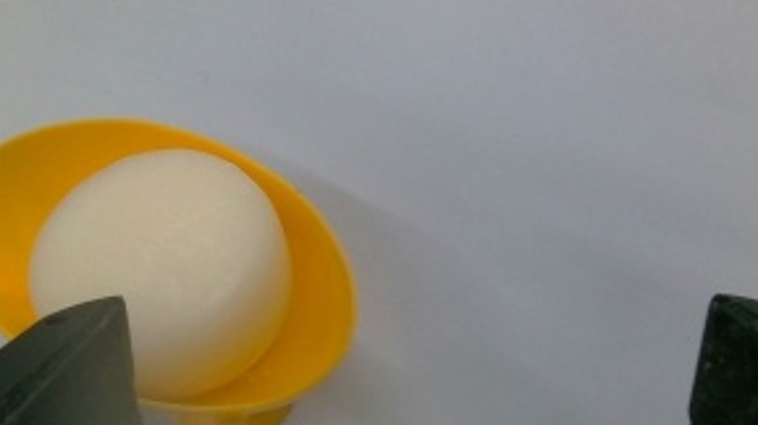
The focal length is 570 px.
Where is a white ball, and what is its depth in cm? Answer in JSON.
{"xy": [161, 234], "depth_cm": 14.5}
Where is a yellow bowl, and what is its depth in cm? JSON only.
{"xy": [14, 187], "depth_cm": 17.7}
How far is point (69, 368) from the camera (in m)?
0.07
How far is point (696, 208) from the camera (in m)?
0.21
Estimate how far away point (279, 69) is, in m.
0.26
